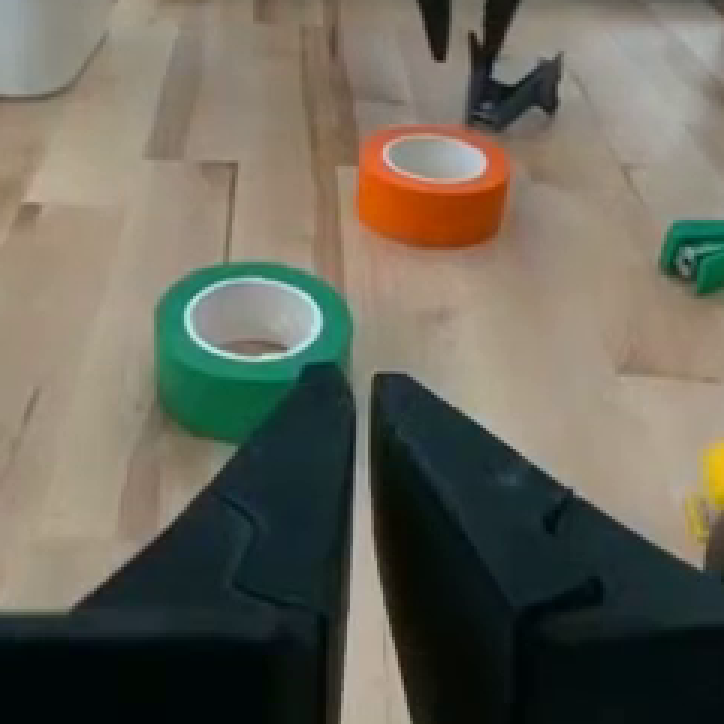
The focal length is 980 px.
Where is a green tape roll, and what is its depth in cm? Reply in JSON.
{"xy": [251, 321], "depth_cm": 32.1}
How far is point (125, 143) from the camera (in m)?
0.46
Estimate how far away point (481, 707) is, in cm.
6.8
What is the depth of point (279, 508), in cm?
7.3
